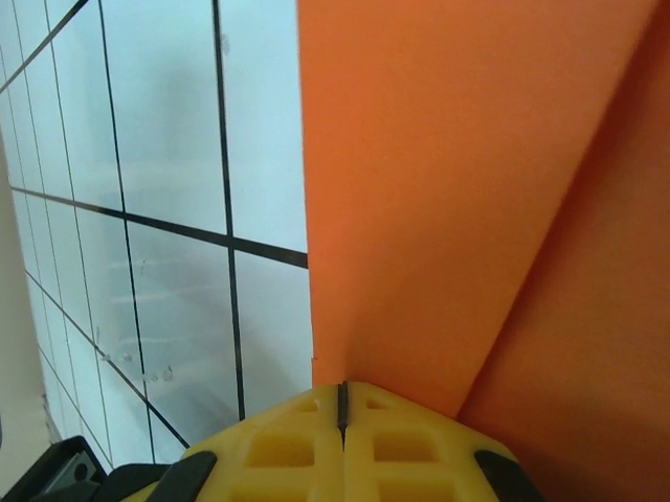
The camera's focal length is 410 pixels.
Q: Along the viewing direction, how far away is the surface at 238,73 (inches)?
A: 4.4 inches.
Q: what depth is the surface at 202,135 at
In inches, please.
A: 5.1 inches.
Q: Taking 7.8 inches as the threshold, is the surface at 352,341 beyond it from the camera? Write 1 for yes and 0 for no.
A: 0
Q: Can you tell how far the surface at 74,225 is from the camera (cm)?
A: 27.6 centimeters.
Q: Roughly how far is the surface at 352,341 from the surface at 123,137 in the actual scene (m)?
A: 0.152 meters.
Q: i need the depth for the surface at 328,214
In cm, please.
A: 9.1 centimeters.
